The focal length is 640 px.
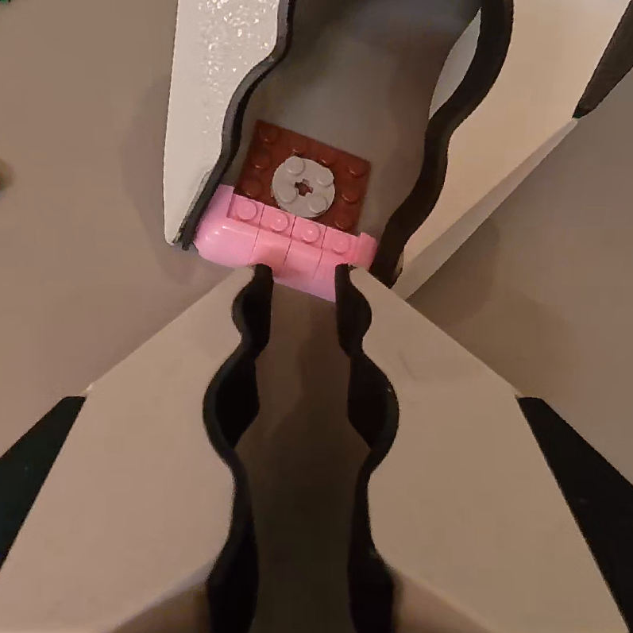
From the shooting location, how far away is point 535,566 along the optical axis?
0.070 m

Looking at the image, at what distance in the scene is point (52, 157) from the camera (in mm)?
152

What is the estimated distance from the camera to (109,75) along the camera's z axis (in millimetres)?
162

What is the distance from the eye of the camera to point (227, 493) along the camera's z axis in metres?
0.079

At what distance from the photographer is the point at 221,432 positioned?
89mm

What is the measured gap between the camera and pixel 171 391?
0.097m

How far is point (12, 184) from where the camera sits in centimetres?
14.7

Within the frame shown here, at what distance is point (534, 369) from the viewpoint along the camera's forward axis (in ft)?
0.563

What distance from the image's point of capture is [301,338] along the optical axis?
0.156 meters
